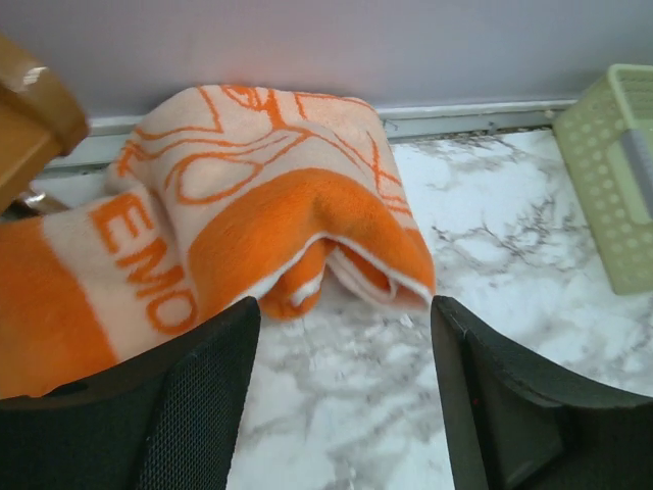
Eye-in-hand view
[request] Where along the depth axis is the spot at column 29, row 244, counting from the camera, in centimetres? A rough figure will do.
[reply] 21 centimetres
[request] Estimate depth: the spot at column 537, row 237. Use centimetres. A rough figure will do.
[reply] 39 centimetres
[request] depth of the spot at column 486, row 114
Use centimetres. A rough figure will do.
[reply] 42 centimetres
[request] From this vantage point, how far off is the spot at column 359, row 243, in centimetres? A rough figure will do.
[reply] 25 centimetres
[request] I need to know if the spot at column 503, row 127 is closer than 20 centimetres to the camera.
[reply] Nope
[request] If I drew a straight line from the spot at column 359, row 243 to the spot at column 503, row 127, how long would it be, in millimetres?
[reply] 264 millimetres
